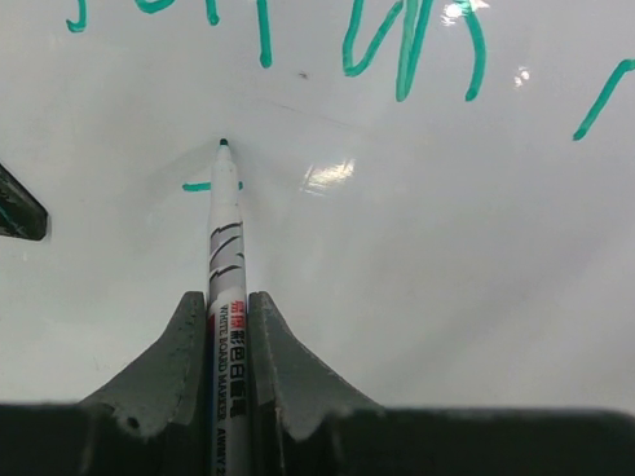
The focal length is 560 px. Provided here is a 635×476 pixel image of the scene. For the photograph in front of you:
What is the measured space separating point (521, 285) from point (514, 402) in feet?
0.213

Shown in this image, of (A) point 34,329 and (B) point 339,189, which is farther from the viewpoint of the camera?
(A) point 34,329

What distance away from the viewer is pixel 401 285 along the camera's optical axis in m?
0.214

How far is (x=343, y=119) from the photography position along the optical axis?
0.177m

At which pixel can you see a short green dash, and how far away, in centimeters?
(194, 186), 19.2 centimeters

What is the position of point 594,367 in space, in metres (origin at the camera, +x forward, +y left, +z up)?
(0.236, -0.107, -0.051)

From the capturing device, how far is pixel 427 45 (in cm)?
16.5

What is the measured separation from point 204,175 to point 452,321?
11.0cm

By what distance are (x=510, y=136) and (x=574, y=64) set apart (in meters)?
0.026

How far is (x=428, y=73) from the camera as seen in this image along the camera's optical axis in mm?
169

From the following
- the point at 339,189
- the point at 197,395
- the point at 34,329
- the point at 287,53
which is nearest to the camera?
the point at 197,395

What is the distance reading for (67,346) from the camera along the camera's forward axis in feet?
0.784

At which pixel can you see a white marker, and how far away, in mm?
(224, 238), 149 mm

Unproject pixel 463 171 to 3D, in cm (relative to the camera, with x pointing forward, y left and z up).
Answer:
(18.7, -4.6, 2.1)

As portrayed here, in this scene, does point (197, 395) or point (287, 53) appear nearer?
point (197, 395)

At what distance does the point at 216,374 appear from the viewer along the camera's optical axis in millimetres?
107

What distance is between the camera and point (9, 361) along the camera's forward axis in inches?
9.70

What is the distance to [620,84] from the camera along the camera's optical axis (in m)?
0.171
